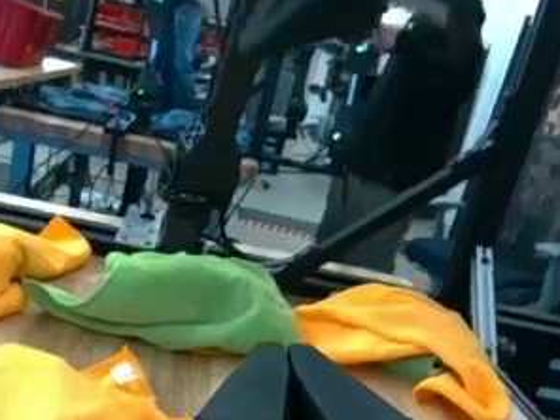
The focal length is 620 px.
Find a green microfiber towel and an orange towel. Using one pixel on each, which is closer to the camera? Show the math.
Green microfiber towel: pixel (186, 301), depth ≈ 56.8 cm
Orange towel: pixel (379, 322), depth ≈ 64.2 cm
Depths: 56.8 < 64.2
Closer: green microfiber towel
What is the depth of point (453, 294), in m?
0.795
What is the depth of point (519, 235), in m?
2.867
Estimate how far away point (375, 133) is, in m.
1.919
